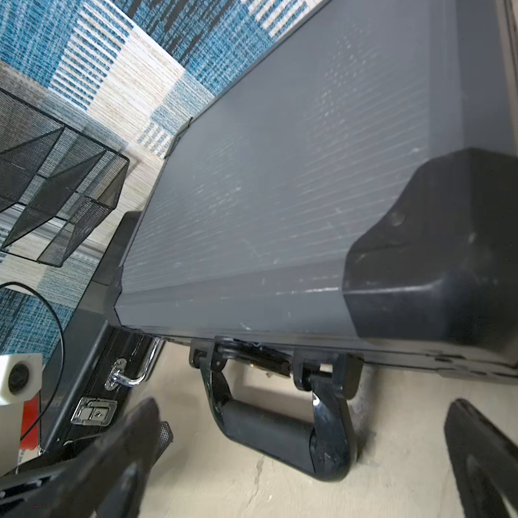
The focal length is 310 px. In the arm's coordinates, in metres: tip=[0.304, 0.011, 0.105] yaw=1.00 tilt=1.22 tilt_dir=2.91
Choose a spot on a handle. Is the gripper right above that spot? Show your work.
Handle: at (314, 447)
Spot straight below the gripper: (436, 443)
Gap right in the image: about -0.057 m
Gap up in the image: about 0.000 m
Image right, in the arm's axes = (cos(yaw), sin(yaw)) = (cos(1.00), sin(1.00)) = (0.540, 0.841)
Image up, in the arm's axes = (-sin(yaw), cos(yaw)) = (-0.841, 0.540)
Move = gap right * image right + gap up * image up = -0.057 * (0.540, 0.841) + 0.000 * (-0.841, 0.540) = (-0.031, -0.048) m
New position = tip + move = (0.304, 0.011) + (-0.031, -0.048) = (0.273, -0.037) m
Distance to move = sqrt((-0.031)^2 + (-0.048)^2) = 0.057 m
Lined up (within 0.02 m)? 0.057 >= 0.02, so no
